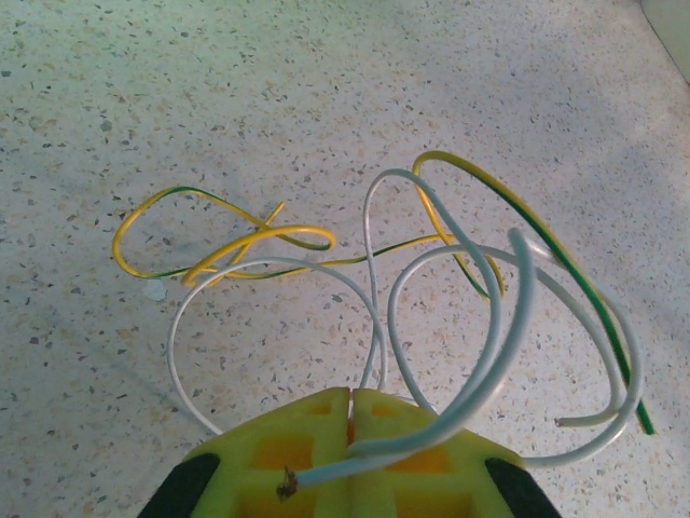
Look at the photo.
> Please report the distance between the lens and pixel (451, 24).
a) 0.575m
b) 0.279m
b
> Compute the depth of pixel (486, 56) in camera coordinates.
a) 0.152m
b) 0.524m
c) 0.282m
c
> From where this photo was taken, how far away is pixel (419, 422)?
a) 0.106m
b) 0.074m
b
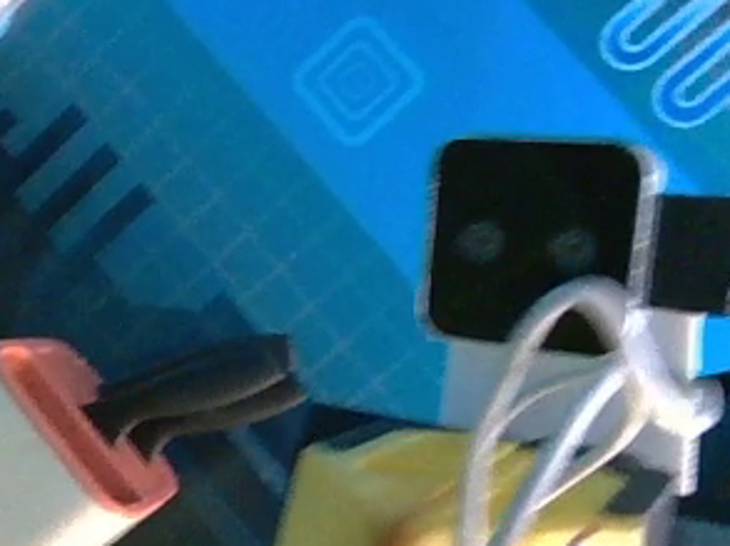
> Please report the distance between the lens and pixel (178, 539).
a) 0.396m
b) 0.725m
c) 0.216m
b
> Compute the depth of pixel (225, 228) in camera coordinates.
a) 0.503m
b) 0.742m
b
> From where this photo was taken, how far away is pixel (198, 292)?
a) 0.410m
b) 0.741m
b
